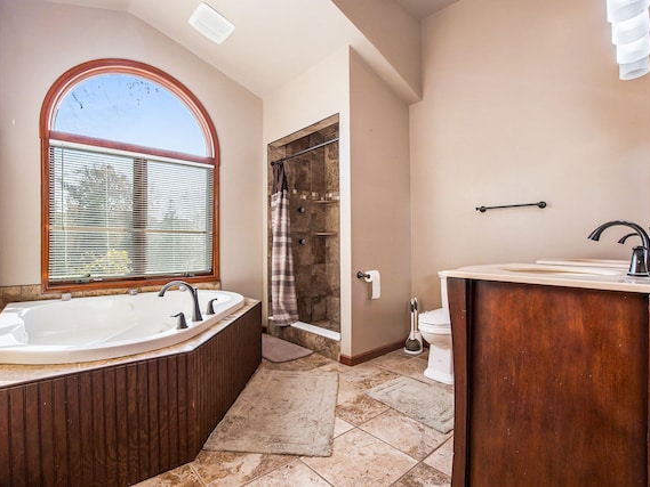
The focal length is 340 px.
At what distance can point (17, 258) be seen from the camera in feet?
8.01

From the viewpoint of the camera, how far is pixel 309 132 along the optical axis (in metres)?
3.20

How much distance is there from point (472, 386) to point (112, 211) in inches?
116

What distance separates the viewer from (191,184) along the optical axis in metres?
3.24

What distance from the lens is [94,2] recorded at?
8.91 ft

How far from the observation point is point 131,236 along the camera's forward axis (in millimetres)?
2933

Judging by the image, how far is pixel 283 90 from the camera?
3385 mm

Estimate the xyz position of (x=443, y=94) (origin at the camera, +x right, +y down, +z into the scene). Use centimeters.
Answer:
(106, -133, 300)

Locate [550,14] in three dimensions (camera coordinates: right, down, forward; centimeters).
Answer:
(162, -165, 241)

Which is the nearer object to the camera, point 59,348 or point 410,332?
point 59,348

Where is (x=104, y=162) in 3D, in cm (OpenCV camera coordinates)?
(-183, -67, 280)

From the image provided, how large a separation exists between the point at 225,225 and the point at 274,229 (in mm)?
501

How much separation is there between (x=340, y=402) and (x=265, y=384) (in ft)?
1.86

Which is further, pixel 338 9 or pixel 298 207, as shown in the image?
pixel 298 207

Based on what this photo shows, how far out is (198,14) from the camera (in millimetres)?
2682

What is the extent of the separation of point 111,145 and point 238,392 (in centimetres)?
224

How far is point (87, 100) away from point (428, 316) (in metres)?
3.22

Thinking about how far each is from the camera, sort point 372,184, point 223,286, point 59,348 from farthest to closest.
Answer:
1. point 223,286
2. point 372,184
3. point 59,348

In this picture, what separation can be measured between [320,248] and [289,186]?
0.84 m

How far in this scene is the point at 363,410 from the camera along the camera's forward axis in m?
1.99

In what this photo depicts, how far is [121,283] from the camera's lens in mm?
2859

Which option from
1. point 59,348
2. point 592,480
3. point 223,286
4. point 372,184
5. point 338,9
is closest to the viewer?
point 592,480

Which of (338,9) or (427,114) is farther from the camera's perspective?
(427,114)
